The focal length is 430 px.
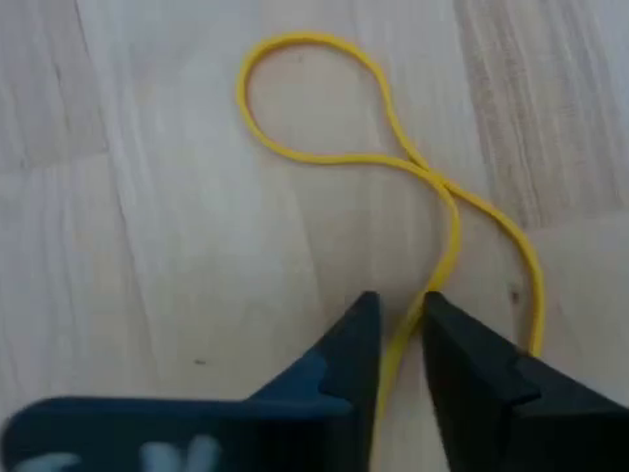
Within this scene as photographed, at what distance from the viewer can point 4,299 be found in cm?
9.8

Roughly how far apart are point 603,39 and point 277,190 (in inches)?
2.89

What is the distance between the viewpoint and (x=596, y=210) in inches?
3.16

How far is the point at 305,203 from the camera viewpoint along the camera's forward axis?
9.1 centimetres

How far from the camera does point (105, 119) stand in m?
0.095

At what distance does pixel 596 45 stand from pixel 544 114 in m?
0.017

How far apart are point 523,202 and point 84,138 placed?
0.093 meters

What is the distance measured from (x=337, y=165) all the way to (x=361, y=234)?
15 mm

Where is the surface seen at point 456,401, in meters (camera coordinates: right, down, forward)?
(0.026, 0.030, 0.075)

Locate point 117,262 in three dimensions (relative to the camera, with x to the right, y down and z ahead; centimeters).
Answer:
(-4.2, 0.6, 9.4)

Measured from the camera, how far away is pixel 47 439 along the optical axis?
1.50 inches

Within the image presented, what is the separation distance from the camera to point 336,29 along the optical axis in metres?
0.087

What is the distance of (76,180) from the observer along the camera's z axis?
96mm

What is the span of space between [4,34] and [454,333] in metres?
0.112

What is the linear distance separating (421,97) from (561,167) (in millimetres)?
32

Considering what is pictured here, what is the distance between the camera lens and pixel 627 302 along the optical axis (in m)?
0.080

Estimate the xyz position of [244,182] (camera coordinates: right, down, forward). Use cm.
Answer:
(-1.5, -1.1, 9.2)

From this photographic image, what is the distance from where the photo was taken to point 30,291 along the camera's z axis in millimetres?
97
